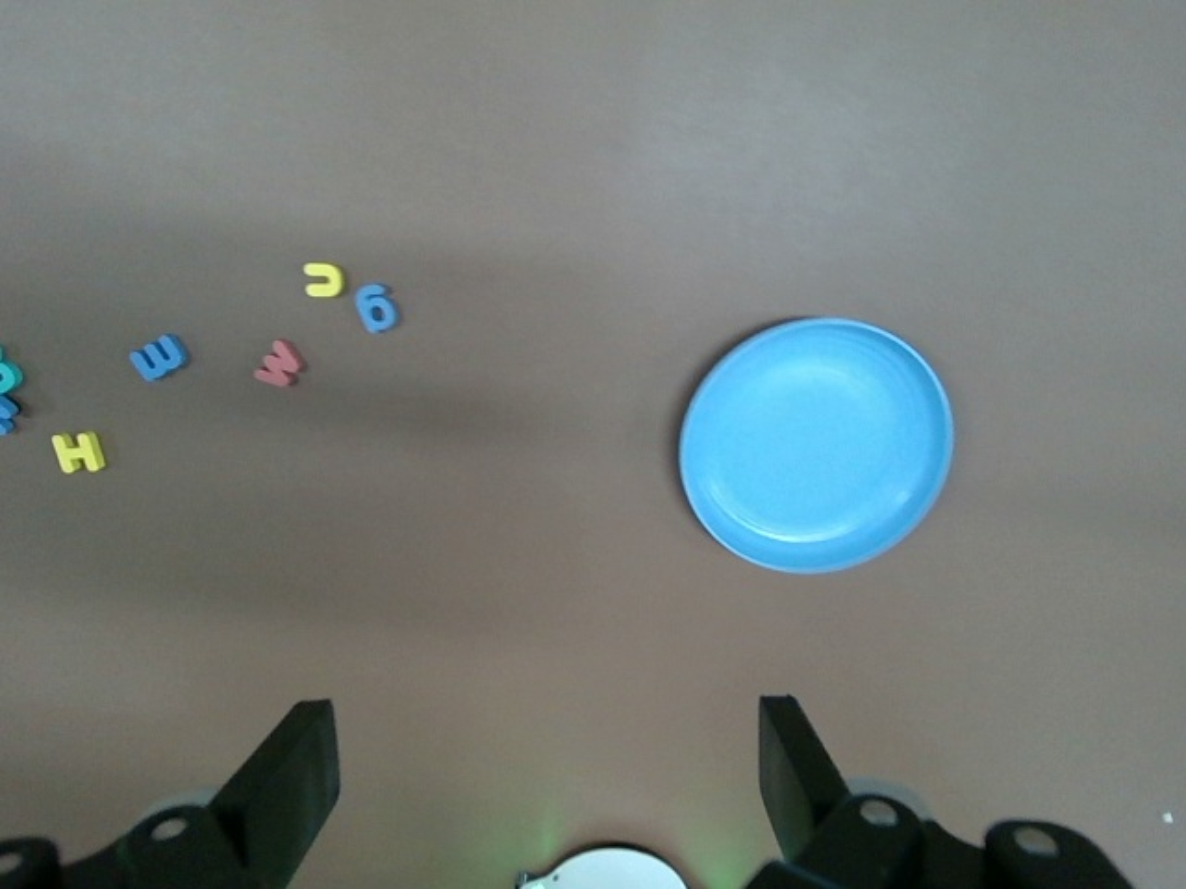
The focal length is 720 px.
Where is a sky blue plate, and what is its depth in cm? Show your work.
Pixel: (816, 445)
Edge pixels: (679, 446), (953, 446)
Apparent span = 953 − 679 = 274 px
Actual span ≈ 20.0 cm
Distance = focal length × actual span / apparent span = 720 × 20.0 / 274 = 52.6 cm
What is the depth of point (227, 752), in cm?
66.0
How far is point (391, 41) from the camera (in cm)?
46.7
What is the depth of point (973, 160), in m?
0.481
